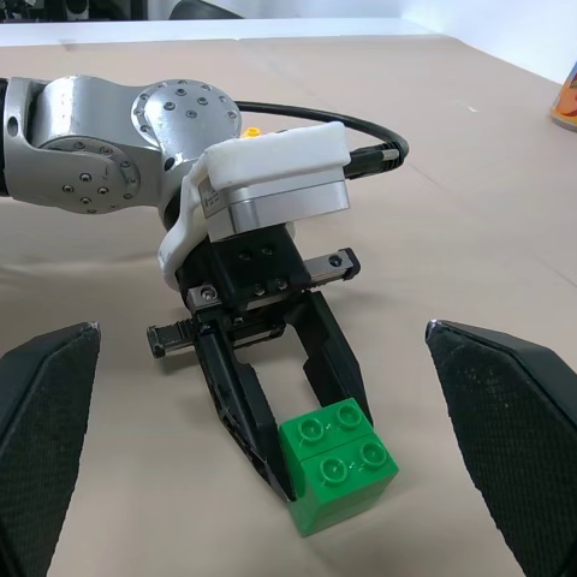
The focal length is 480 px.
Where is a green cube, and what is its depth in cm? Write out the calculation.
Position in the image: (340, 480)
Opposite edges: (293, 480), (382, 442)
Size in the image = sqrt((382 - 293)**2 + (480 - 442)**2) = 97 px
True size ~ 3.4 cm
Distance from the camera = focal length * true size / size in the image = 480 * 3.4 / 97 = 16.8 cm
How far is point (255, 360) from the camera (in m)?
0.24
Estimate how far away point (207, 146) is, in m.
0.21
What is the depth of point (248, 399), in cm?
18.6
